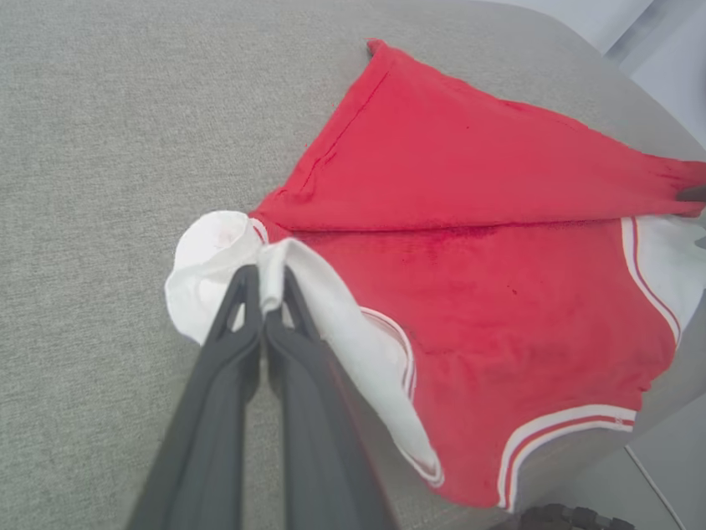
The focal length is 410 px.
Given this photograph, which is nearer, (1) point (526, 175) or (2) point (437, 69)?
(1) point (526, 175)

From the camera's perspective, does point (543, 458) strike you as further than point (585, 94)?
No

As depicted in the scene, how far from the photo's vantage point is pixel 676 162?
0.426 meters

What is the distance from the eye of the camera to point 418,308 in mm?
258

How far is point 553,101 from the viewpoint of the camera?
449 millimetres

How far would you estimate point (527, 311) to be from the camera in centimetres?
28.6

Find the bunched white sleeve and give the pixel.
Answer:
(214, 249)

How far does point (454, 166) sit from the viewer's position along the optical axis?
0.323 metres

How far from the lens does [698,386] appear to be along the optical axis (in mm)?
341

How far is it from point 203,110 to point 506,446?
280 millimetres

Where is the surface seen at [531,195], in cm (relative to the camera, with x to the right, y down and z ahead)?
(13.2, -5.2, 32.9)

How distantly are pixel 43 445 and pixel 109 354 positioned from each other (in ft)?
0.149

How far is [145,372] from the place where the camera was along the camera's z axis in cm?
18.4

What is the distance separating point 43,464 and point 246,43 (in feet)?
1.070

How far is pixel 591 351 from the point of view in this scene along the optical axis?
0.954ft

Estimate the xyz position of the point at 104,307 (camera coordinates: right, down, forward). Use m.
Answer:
(-0.122, 0.022, 0.187)

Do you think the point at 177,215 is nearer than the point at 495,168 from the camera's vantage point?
Yes

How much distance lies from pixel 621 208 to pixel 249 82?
0.310 meters
